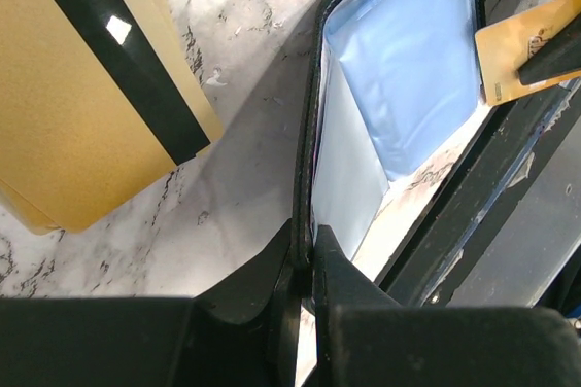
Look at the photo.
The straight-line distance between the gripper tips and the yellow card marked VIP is thirteen centimetres.
